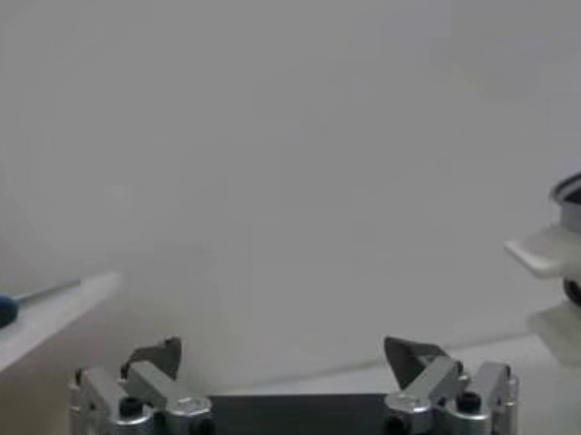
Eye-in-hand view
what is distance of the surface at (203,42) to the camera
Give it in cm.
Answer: The surface at (203,42) sits about 65.6 cm away.
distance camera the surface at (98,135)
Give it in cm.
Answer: Approximately 68.4 cm.
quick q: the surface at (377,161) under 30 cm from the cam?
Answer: No
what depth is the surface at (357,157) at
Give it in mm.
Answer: Roughly 658 mm from the viewpoint.
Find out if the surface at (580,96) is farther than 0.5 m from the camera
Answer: Yes
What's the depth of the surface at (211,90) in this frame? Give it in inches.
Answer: The camera is 26.1 in from the surface at (211,90).
